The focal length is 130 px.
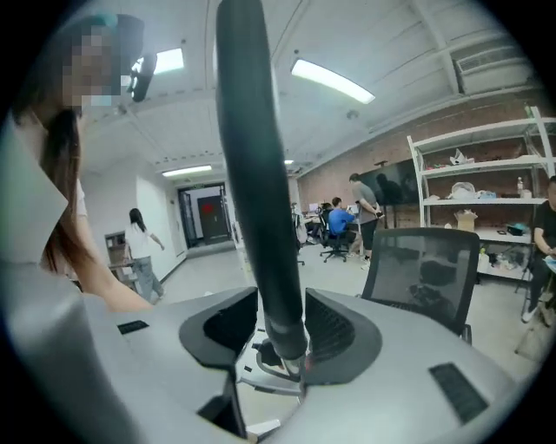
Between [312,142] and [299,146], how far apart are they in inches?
15.27

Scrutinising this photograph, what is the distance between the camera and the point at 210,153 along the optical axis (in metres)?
2.963

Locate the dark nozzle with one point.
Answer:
(251, 174)

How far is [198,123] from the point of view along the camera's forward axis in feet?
5.898

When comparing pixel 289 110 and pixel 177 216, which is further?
pixel 177 216

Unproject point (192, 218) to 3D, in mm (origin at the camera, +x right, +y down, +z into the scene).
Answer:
(-3596, -238, 4707)

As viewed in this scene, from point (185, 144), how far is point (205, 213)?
3115mm

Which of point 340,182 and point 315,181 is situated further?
point 315,181

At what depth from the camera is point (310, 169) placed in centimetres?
463.2

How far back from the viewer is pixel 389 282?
1.581 feet

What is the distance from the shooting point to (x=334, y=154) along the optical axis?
345.7 centimetres

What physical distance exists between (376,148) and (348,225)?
1903 millimetres

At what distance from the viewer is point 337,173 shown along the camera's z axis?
3565 mm

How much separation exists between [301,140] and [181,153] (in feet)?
10.350

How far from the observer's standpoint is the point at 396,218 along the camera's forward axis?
2.158 metres

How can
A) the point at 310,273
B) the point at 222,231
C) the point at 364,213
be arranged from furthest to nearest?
the point at 222,231 → the point at 310,273 → the point at 364,213

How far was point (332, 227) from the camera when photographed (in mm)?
2533

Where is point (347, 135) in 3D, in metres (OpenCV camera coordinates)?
(1.750, -2.367, 2.875)
